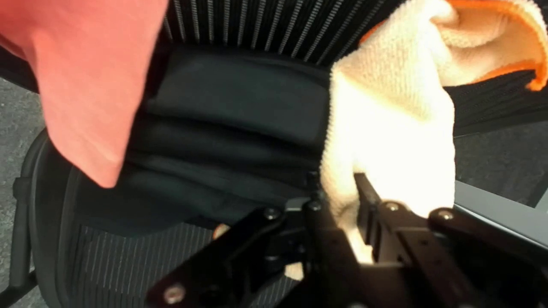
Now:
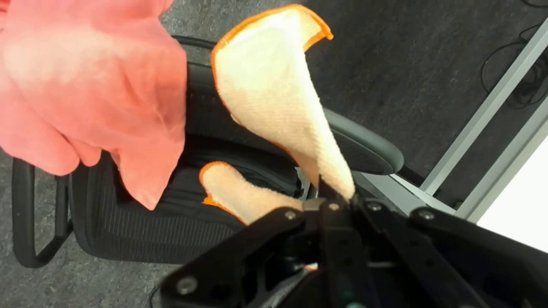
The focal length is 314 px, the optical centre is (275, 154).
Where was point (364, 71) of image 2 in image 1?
hidden
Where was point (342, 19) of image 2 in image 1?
hidden
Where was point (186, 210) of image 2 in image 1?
[198, 196]
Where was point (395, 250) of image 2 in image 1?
on the gripper
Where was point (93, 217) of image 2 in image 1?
[69, 257]
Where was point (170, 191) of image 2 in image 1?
[154, 133]
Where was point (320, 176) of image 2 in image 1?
moved
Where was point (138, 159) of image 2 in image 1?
[66, 34]
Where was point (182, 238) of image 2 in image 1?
hidden
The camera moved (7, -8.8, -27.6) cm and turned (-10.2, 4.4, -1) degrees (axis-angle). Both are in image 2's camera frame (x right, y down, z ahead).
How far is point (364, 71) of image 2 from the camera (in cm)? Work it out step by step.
In image 1: hidden, so can't triangulate
Depth ~ 130.0 cm
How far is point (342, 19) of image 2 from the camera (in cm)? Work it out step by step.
In image 1: hidden, so can't triangulate
Depth ~ 121.6 cm
